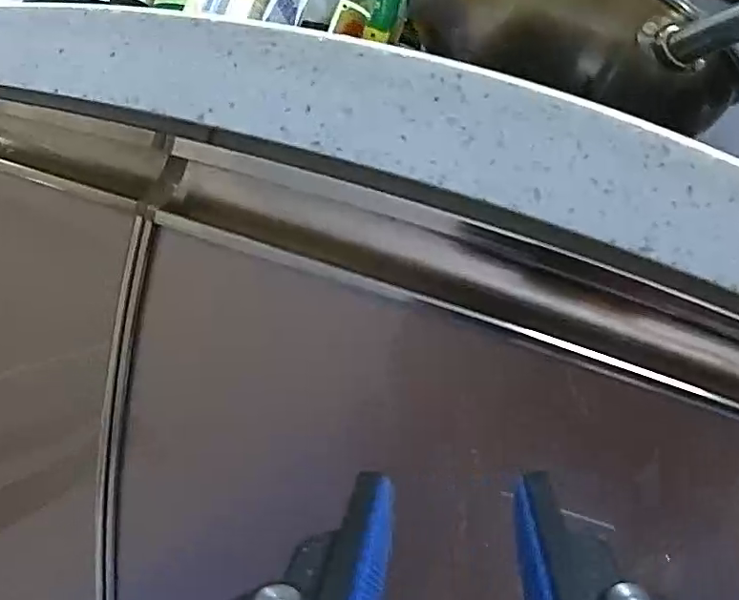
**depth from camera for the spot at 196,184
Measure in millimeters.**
The distance from the camera to the spot at 196,184 is 220 mm.

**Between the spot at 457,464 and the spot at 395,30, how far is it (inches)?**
The spot at 395,30 and the spot at 457,464 sit about 21.3 in from each other.

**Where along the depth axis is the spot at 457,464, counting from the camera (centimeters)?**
The spot at 457,464 appears at a camera distance of 20.4 cm.

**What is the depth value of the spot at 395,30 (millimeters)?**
Relative to the camera, the spot at 395,30 sits at a depth of 606 mm.

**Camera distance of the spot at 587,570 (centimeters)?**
In camera coordinates, the spot at 587,570 has a depth of 8.2 cm.

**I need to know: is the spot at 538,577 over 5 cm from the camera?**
Yes

